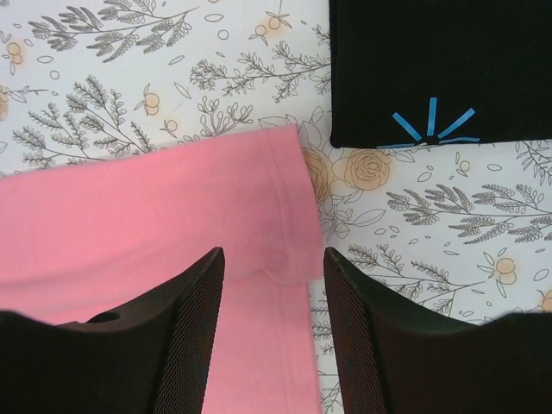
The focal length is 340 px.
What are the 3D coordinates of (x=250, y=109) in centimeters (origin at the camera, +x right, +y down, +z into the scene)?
(-1.6, -6.3, 20.9)

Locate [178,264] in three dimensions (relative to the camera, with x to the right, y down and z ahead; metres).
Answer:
(-0.067, 0.037, 0.232)

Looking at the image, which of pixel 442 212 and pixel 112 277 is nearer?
pixel 442 212

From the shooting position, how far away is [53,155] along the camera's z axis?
0.232m

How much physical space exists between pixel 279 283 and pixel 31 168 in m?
0.191

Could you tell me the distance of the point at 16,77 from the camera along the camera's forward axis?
0.225 meters

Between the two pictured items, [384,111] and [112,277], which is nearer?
[384,111]

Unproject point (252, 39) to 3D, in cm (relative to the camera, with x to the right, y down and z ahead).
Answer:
(-1.4, -10.2, 20.1)

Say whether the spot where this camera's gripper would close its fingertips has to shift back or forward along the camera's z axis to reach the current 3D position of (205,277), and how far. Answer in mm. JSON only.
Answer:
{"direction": "back", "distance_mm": 41}

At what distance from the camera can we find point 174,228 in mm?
228

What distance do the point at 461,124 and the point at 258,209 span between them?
0.124 metres

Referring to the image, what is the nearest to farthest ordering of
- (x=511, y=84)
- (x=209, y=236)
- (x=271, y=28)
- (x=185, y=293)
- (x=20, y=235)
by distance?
(x=185, y=293) < (x=511, y=84) < (x=271, y=28) < (x=209, y=236) < (x=20, y=235)

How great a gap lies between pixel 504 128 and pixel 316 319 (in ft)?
0.520

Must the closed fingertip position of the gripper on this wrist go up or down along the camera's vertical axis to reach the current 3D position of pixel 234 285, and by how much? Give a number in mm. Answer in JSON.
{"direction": "down", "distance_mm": 31}

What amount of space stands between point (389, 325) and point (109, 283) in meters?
0.229

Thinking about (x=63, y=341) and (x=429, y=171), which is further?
(x=429, y=171)

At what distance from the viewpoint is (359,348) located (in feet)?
0.271

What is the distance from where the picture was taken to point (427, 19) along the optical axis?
0.563ft

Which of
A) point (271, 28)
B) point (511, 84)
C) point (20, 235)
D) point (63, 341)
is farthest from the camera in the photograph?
point (20, 235)

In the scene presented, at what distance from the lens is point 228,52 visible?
20.4 cm

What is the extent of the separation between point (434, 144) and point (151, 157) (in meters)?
0.173

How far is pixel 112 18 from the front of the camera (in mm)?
209

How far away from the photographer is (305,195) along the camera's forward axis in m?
0.213

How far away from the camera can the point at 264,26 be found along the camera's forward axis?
19.9 cm

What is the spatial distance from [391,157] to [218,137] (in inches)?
4.19

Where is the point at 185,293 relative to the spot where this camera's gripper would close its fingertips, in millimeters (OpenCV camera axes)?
(-23, 3, -58)

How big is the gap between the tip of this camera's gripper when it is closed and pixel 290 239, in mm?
71
